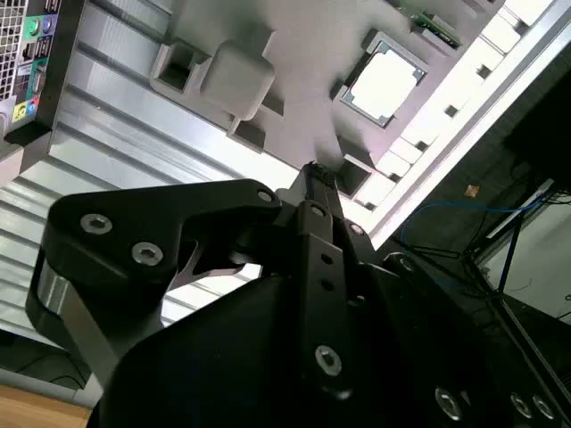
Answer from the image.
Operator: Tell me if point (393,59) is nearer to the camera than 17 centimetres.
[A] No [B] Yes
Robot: A
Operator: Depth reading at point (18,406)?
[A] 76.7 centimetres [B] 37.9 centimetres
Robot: A
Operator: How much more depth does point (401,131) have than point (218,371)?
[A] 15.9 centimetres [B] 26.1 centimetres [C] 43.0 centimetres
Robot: B
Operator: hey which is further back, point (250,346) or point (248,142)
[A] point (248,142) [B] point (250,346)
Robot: A
